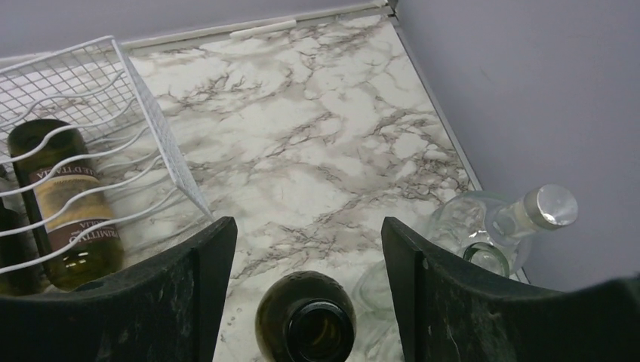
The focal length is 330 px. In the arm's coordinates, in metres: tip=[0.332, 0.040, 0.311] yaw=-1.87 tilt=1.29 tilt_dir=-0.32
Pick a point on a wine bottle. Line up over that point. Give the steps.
Wine bottle: pixel (92, 260)
Spot straight below the gripper: (303, 291)
Offset right in the picture ≈ -0.230 m
Offset up in the picture ≈ 0.024 m
Picture right, in the arm's axes = (cos(yaw), sin(yaw)) = (cos(-1.87), sin(-1.87)) = (-0.295, -0.956)
Picture up, in the arm's axes = (-sin(yaw), cos(yaw)) = (0.956, -0.295)
Move = offset right * picture right + offset up * picture up = -0.230 * (-0.295, -0.956) + 0.024 * (0.956, -0.295) = (0.091, 0.213) m
Target = tip + move = (0.332, 0.040) + (0.091, 0.213) = (0.423, 0.253) m
Distance to move = sqrt(0.091^2 + 0.213^2) = 0.232 m
Lined up before the move (within 0.02 m)? 0.232 >= 0.02, so no
